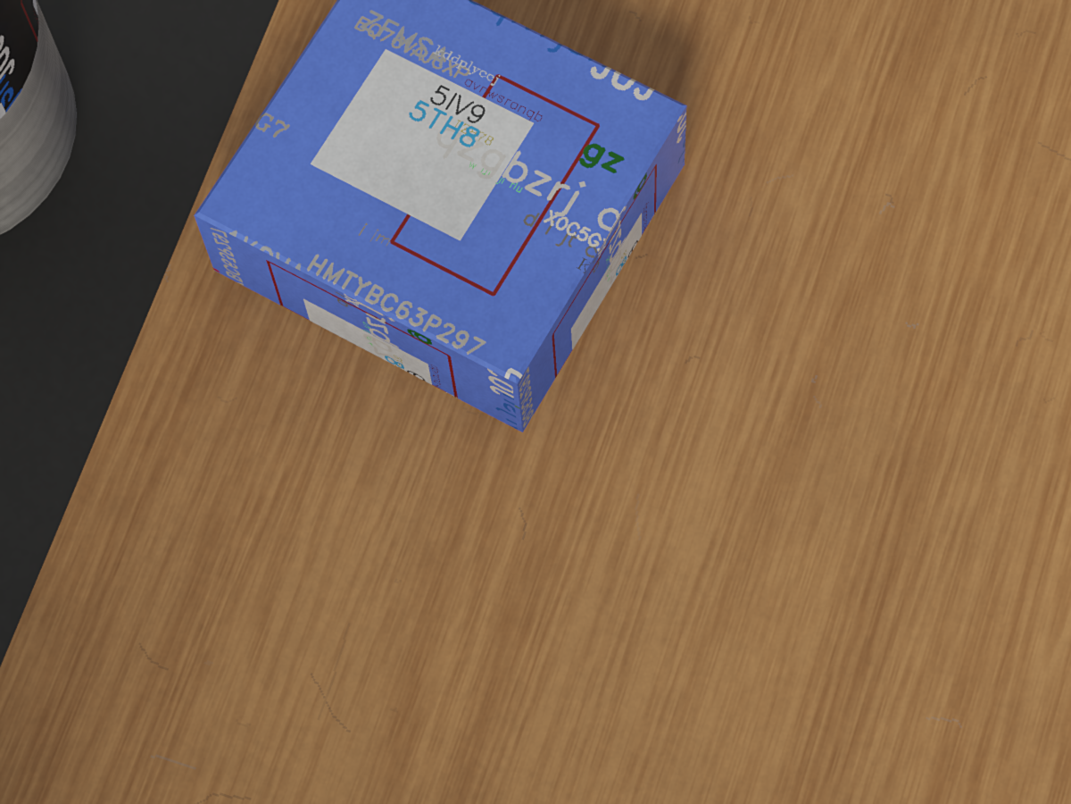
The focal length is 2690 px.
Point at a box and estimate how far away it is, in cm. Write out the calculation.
Pixel: (445, 194)
Opposite edges: (274, 95), (617, 275)
Size in pixels = sqrt((617 - 274)^2 + (275 - 95)^2) = 387 px
True size ≈ 7.9 cm
Depth = focal length * true size / size in pixels = 2690 * 7.9 / 387 = 54.9 cm
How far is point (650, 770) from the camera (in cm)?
52.6
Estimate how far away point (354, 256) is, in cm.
53.5
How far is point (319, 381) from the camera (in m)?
0.557
